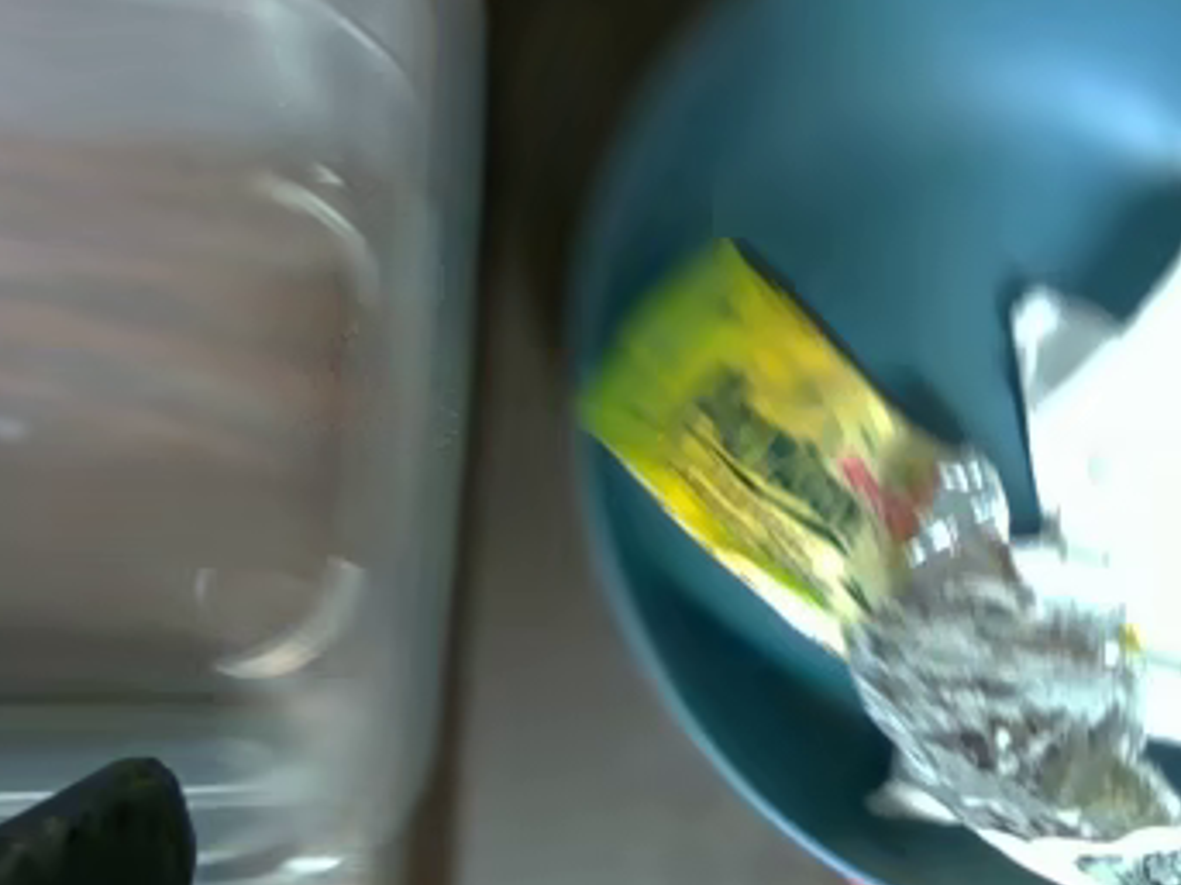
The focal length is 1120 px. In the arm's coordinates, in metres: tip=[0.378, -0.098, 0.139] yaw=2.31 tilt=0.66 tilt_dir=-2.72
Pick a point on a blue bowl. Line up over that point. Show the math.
Blue bowl: pixel (938, 108)
Where the gripper would land: (555, 688)
Offset right in the image ≈ 0.081 m
Offset up in the image ≈ 0.129 m
Image right, in the arm's axes = (cos(yaw), sin(yaw)) = (cos(2.31), sin(2.31)) = (-0.674, 0.739)
Image up, in the arm's axes = (-sin(yaw), cos(yaw)) = (-0.739, -0.674)
Move = offset right × image right + offset up × image up = 0.081 × (-0.674, 0.739) + 0.129 × (-0.739, -0.674) = (-0.150, -0.027) m
Goal = tip + move = (0.378, -0.098) + (-0.150, -0.027) = (0.228, -0.125) m
Distance to move = √((-0.150)² + (-0.027)²) = 0.152 m
Already lined up (within 0.02 m)? 0.152 ≥ 0.02, so no
